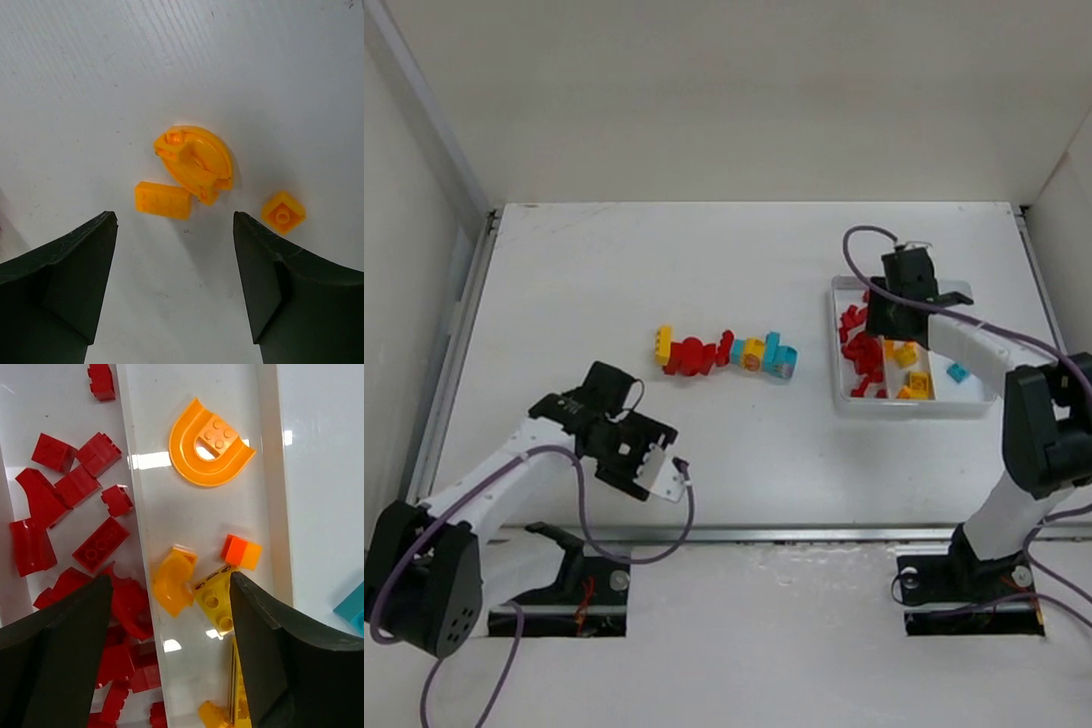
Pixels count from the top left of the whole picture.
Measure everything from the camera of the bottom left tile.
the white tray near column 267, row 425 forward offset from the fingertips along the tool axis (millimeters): 86
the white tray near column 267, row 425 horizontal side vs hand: right
